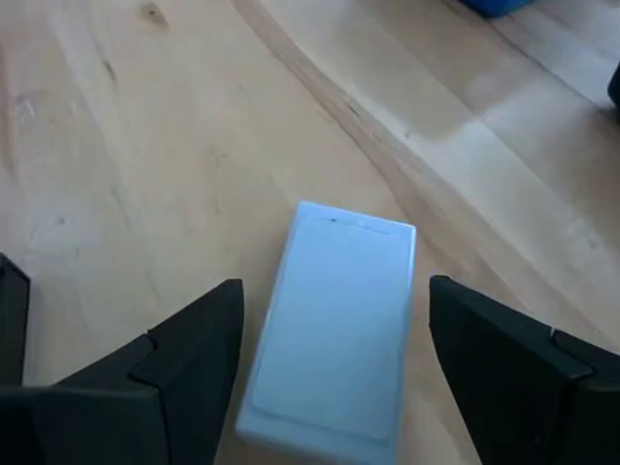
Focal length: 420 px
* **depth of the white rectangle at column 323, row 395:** 93 millimetres
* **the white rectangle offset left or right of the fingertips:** 7 millimetres left
